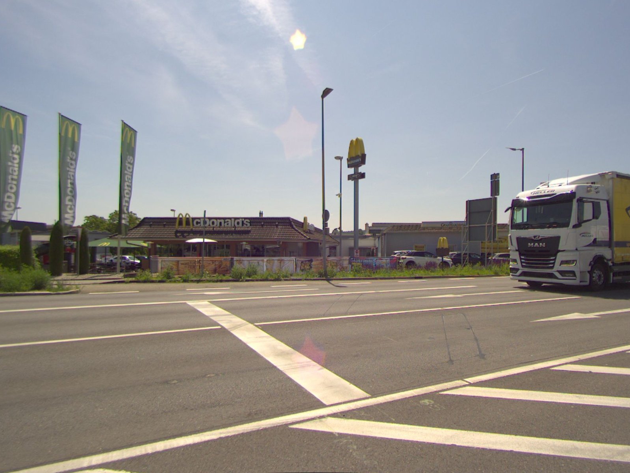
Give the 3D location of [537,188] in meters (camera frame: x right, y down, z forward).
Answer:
(8.26, -1.70, 14.35)

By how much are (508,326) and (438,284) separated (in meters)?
8.60

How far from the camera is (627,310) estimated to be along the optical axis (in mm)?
9101

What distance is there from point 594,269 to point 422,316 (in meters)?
8.81

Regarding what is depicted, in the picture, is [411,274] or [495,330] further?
[411,274]

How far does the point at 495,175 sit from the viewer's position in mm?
22232

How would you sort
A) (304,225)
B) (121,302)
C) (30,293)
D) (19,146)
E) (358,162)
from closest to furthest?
(121,302) → (30,293) → (19,146) → (304,225) → (358,162)

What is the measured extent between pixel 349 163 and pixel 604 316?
38.1 metres

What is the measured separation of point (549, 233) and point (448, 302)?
574 centimetres

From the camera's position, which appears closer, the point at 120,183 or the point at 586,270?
the point at 586,270

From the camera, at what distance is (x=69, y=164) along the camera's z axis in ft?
77.3

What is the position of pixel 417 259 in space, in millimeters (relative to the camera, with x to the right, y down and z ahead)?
(8191, 1738, 30963)

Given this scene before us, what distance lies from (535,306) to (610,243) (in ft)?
21.4

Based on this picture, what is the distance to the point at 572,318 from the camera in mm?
8029

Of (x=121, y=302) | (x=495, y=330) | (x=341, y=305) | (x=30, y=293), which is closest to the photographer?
(x=495, y=330)

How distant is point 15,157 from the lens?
22.5 meters

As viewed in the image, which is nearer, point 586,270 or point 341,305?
point 341,305

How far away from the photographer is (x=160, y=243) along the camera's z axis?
33.0 m

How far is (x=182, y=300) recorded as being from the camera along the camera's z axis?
10.8 meters

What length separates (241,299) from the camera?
1101 centimetres

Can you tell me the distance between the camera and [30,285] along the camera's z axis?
39.7ft

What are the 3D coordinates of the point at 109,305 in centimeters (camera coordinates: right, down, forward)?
(-521, 168, 988)

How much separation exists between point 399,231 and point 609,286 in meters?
26.3
